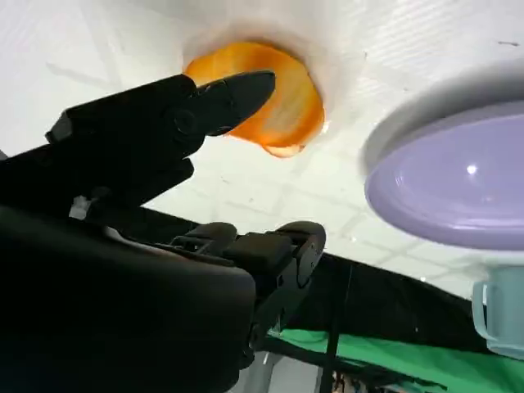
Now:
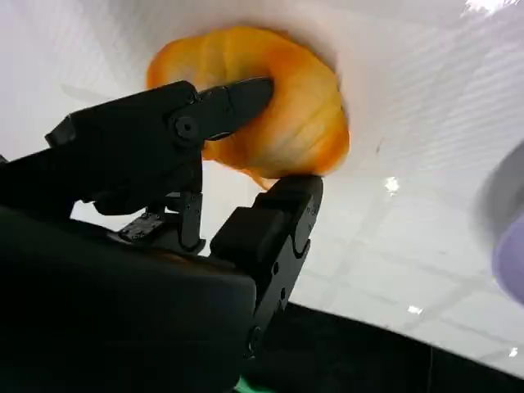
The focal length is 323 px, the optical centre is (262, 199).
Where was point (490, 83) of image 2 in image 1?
[357, 92]
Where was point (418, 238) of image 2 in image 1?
[328, 181]
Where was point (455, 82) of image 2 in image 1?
[339, 89]
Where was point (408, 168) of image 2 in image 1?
[317, 136]
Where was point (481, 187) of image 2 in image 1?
[360, 148]
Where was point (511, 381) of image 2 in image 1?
[406, 284]
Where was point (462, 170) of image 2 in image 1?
[348, 138]
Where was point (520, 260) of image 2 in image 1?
[382, 192]
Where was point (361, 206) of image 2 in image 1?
[290, 160]
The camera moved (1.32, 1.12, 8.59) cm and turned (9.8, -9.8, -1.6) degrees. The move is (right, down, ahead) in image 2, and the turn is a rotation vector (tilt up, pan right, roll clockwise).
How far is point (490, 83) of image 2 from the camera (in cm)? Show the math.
Same point in image 1: (357, 92)
Lens distortion: small
With the camera's turn undone = (357, 92) rotated by (-9.8, 9.8, 1.6) degrees = (418, 149)
Parallax in x = 418 − 490 = -72 px
Pixels from centre = 418 − 262 = 156 px
Depth = (focal length × move right − pixels from centre × move ahead) / parallax = (323 × 1.32 − 156 × 8.59) / (-72) = (426.36 − 1340.04) / (-72) = -913.68 / (-72) = 12.7 cm
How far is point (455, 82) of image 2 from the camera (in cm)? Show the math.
Same point in image 1: (339, 89)
Lens distortion: small
With the camera's turn undone = (339, 89) rotated by (-9.8, 9.8, 1.6) degrees = (398, 146)
Parallax in y = 146 − 82 = 64 px
Pixels from centre = 146 − 199 = -53 px
Depth = (focal length × move down − pixels from centre × move ahead) / parallax = (323 × 1.12 − (-53) × 8.59) / 64 = (361.76 − (-455.27)) / 64 = 817.03 / 64 = 12.8 cm
